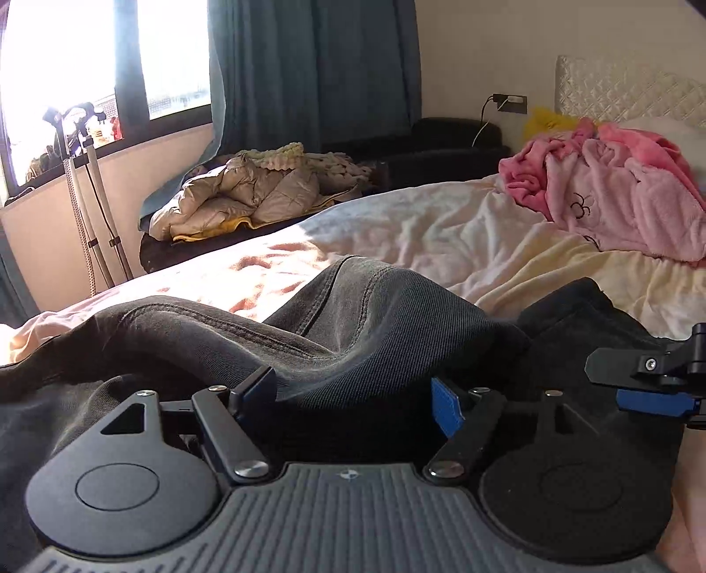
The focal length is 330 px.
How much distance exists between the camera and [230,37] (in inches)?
42.10

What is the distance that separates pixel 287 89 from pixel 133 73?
0.818 metres

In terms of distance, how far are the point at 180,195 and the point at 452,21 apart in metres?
1.572

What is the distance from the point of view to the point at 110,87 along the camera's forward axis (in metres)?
1.076

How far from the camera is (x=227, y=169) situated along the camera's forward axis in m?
1.027

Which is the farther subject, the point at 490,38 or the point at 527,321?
the point at 490,38

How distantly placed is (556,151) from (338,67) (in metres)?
1.303

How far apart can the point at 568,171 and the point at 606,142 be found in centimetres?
18.8

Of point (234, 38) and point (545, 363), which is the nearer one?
point (545, 363)

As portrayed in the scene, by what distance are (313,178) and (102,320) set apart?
37.89 inches

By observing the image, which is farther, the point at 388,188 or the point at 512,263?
the point at 388,188

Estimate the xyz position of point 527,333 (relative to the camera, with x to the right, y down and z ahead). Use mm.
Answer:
(168, 37, 277)

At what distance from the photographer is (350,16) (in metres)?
1.279

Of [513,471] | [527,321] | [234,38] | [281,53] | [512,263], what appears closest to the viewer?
[513,471]

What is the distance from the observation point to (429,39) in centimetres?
141.3

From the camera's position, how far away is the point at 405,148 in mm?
1721

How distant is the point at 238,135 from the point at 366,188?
641mm

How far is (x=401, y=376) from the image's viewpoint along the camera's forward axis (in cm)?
14.7

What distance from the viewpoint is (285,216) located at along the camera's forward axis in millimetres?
1072

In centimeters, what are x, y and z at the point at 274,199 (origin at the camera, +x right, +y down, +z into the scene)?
(-24.8, -32.4, 107.0)

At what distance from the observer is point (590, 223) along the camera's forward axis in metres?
0.510

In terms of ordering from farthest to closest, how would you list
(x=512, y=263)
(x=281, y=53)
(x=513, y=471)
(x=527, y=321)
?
(x=281, y=53) > (x=512, y=263) > (x=527, y=321) > (x=513, y=471)

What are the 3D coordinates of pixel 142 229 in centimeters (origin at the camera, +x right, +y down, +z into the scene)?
(-81.6, -25.9, 111.4)
